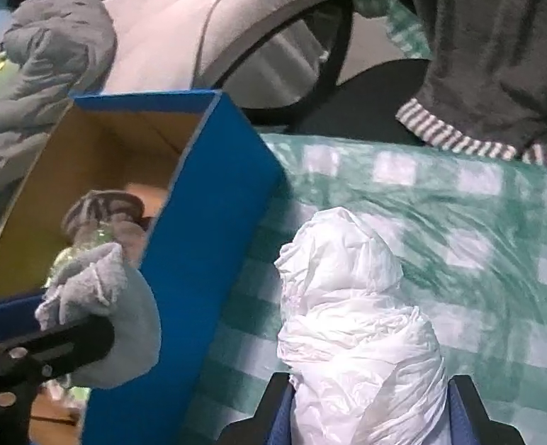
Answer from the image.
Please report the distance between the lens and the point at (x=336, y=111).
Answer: 0.693 m
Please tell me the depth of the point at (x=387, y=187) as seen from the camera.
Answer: 0.338 m
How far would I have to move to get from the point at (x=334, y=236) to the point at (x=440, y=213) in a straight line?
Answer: 0.227 m
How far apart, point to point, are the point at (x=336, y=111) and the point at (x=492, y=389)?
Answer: 0.539 m
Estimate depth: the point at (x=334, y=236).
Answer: 0.111 m
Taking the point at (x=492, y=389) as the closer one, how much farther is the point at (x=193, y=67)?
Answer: 0.785 m
